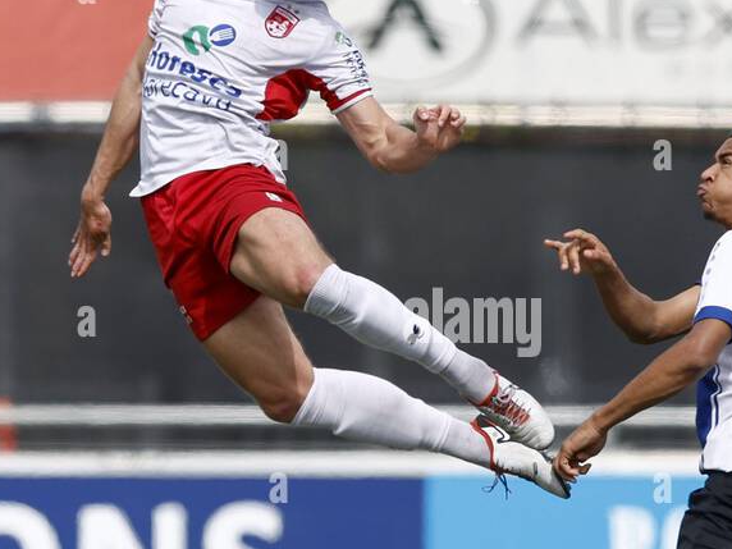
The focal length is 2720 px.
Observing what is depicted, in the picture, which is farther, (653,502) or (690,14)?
(690,14)

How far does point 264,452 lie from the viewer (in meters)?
13.5

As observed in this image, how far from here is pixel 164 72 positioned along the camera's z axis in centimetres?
732

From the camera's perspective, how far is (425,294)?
18460 mm

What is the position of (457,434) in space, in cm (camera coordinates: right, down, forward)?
(25, 43, 738)

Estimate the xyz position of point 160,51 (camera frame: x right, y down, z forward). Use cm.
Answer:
(-55, -60, 738)

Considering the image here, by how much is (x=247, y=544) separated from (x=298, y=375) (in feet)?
19.7

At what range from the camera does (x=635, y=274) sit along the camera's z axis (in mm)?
18411

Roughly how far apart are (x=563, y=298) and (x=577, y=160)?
1.07 metres

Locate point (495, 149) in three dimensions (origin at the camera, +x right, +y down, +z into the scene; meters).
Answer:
(0.84, -0.81, 17.64)

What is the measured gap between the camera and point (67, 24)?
1651cm

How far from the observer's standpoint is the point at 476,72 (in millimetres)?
16329

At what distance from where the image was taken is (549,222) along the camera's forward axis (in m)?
18.1

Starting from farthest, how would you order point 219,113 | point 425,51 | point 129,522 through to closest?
point 425,51 > point 129,522 > point 219,113

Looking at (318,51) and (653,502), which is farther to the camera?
(653,502)

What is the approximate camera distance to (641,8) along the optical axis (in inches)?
643

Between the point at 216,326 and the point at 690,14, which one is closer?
the point at 216,326

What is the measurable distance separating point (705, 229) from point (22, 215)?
15.0 feet

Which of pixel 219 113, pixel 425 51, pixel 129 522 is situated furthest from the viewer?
pixel 425 51

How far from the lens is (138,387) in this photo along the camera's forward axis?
19.0m

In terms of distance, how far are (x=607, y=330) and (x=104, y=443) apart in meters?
4.38

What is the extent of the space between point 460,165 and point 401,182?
0.45 metres

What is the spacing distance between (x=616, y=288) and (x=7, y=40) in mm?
9941
